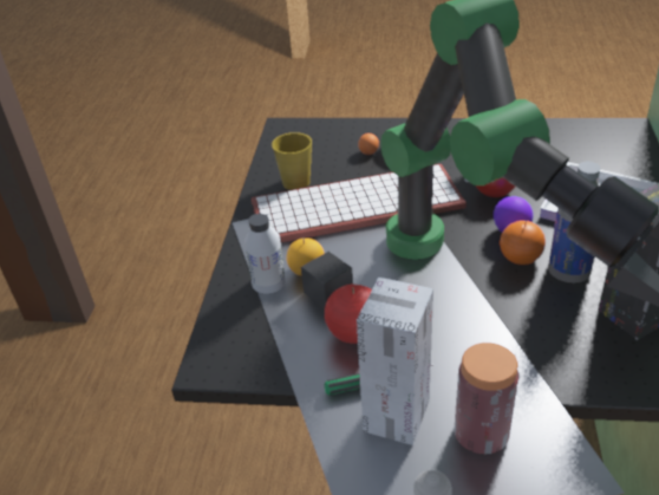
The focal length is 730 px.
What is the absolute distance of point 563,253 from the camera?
1.08 m

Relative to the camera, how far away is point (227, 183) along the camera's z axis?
2.81 m

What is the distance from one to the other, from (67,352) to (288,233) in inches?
48.06

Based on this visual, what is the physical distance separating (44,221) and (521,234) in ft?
4.59

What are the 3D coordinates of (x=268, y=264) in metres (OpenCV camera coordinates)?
(-0.091, 0.025, 1.096)

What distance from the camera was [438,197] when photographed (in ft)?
4.17

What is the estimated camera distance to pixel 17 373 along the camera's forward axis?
211.2 centimetres

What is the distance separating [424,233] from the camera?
116.2 cm

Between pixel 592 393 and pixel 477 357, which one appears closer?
pixel 477 357

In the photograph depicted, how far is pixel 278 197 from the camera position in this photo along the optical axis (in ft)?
4.28

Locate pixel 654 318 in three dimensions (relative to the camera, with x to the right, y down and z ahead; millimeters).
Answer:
(450, 98, 999)

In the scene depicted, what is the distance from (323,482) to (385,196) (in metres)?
0.82

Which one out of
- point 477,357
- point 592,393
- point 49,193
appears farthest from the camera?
point 49,193

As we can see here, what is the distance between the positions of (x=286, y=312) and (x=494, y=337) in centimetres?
30.7

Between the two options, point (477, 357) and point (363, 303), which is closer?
point (477, 357)

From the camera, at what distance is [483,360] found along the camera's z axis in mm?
821

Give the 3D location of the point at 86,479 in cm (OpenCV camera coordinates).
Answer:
(-60.3, 57.5, 181.9)

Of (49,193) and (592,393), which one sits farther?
(49,193)

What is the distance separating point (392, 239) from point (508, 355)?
0.38 meters

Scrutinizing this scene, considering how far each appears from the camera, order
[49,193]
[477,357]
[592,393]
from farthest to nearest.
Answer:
[49,193], [592,393], [477,357]

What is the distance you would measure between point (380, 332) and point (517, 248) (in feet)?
1.32

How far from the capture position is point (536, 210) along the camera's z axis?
1.25 m

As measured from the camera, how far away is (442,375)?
98.1 cm
